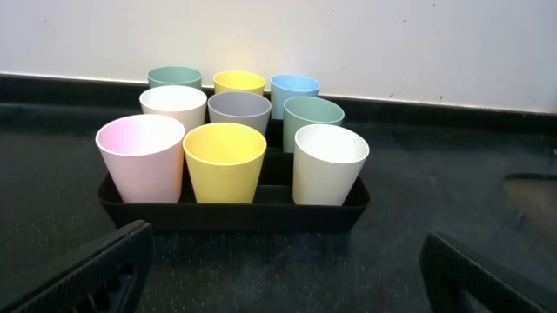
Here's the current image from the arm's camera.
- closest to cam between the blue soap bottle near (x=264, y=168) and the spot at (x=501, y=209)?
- No blue soap bottle in this image.
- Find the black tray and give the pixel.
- (x=235, y=213)
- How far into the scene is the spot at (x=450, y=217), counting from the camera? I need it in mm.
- 342 mm.
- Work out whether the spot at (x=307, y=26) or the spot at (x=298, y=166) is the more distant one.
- The spot at (x=307, y=26).
